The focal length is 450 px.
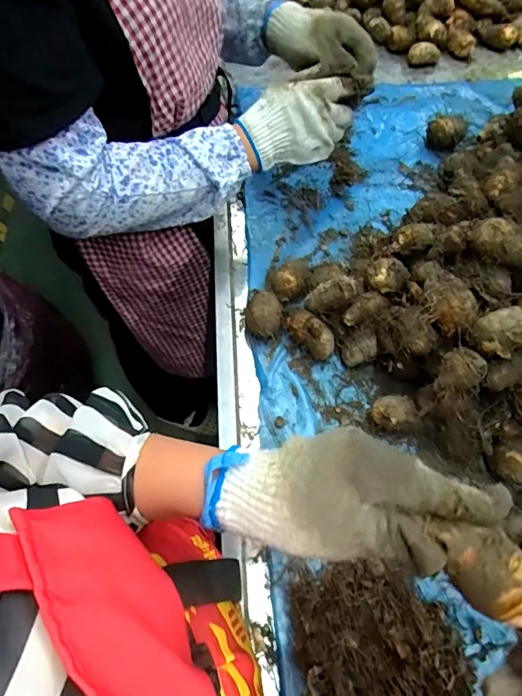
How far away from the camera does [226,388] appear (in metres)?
0.514

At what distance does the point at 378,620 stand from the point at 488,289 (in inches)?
12.44

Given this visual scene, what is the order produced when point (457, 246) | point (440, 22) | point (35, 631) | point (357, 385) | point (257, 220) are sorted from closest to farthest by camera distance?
point (35, 631) < point (457, 246) < point (357, 385) < point (257, 220) < point (440, 22)

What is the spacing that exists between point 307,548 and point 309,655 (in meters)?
0.221

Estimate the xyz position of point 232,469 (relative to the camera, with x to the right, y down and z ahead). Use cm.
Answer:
(-1.7, 7.4, 27.5)

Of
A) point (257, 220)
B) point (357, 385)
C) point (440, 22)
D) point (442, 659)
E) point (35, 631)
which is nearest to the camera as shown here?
point (35, 631)

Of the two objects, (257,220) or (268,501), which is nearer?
(268,501)

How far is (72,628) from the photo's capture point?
18.0cm

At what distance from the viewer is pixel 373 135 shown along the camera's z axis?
72.1 centimetres

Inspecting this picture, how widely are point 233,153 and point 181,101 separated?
0.075 m

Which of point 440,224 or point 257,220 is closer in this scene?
point 440,224

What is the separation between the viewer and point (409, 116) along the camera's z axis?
0.738 m

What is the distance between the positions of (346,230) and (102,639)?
22.28 inches

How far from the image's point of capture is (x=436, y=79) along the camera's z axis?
2.603 ft

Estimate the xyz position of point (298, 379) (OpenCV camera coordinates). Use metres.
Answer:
(0.044, 0.037, 0.540)

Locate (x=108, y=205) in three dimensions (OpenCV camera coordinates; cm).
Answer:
(-15.5, -14.5, 46.0)

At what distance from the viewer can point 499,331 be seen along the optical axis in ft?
1.327

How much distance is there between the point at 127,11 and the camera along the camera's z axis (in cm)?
40.2

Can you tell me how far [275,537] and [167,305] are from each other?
518mm

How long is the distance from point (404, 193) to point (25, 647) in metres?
0.672

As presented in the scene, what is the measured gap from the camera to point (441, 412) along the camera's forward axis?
17.95 inches

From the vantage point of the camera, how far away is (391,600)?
16.45 inches

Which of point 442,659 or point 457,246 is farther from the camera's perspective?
point 457,246
